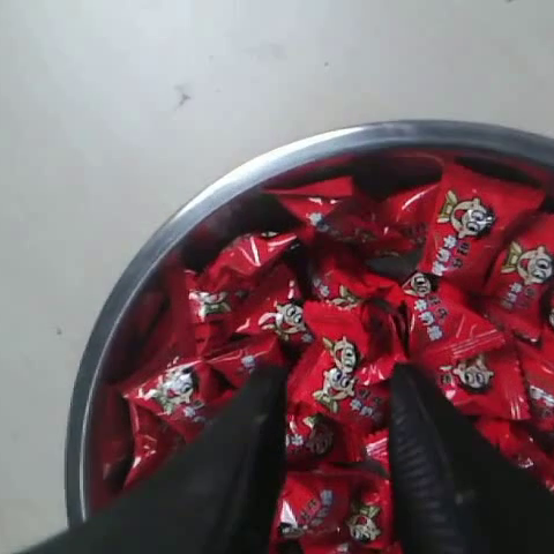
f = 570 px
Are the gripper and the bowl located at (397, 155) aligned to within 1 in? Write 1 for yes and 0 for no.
0
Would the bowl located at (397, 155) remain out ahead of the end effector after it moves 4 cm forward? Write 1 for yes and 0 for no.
1
